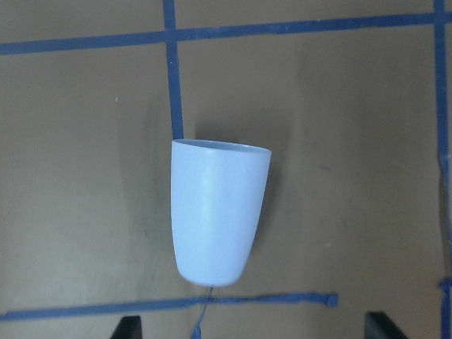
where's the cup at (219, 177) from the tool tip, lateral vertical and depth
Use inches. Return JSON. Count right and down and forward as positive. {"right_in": -0.6, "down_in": -2.2, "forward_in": 4.2}
